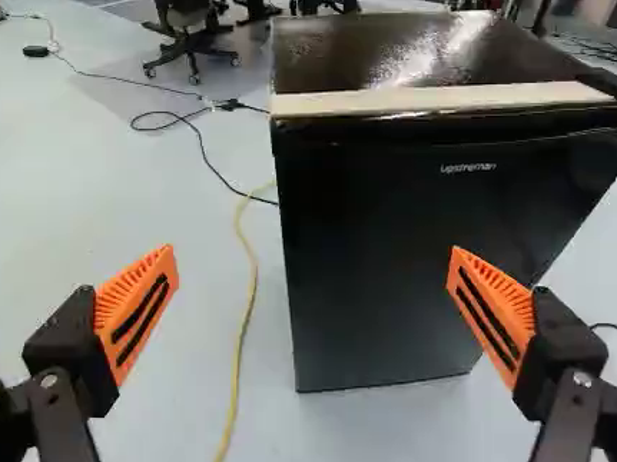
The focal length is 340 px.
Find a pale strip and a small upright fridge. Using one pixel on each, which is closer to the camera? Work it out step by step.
Pale strip: at (443, 99), depth ≈ 40.7 cm
Small upright fridge: at (414, 241), depth ≈ 49.3 cm
Compare the depths: 40.7 < 49.3
Closer to the camera: pale strip
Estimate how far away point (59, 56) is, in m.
2.593
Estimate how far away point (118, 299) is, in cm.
13.5
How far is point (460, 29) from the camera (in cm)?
59.8
